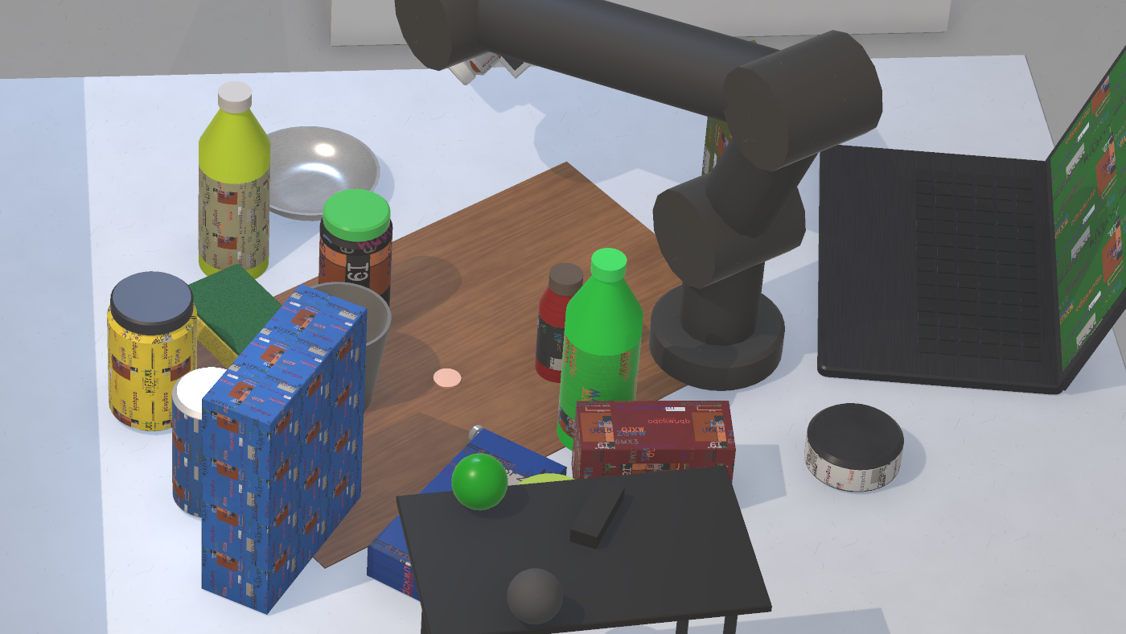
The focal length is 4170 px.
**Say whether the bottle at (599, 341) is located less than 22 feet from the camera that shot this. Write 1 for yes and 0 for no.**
1

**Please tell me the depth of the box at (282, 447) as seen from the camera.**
11.1 feet

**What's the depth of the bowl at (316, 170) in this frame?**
12.8 feet

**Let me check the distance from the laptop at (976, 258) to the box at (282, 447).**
2.6 feet

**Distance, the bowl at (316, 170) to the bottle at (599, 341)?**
1.6 feet

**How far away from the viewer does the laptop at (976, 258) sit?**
12.7 feet

